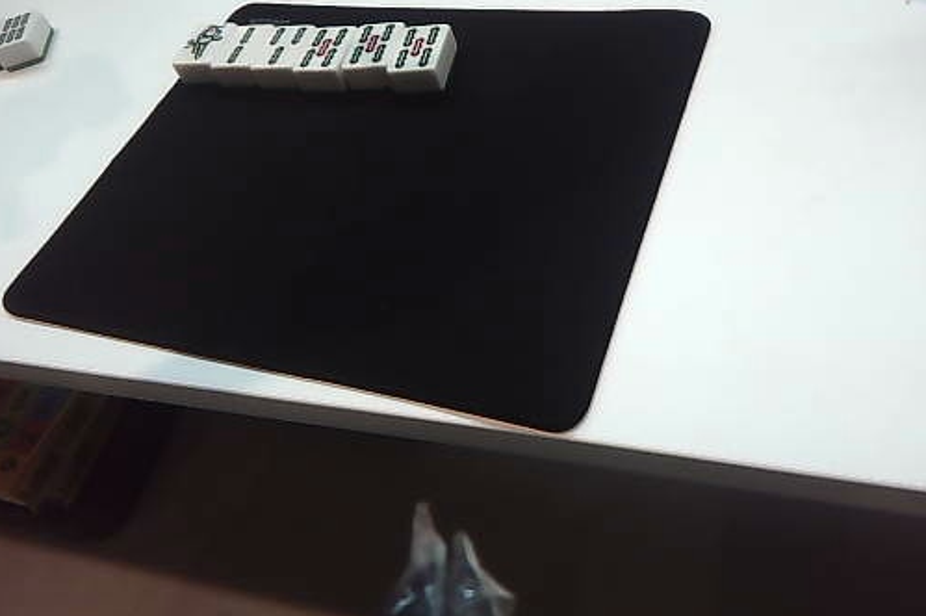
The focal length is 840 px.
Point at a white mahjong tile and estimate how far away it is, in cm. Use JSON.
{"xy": [422, 67], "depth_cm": 51.3}
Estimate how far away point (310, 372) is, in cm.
41.5
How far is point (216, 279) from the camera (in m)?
0.47
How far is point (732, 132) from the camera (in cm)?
45.4
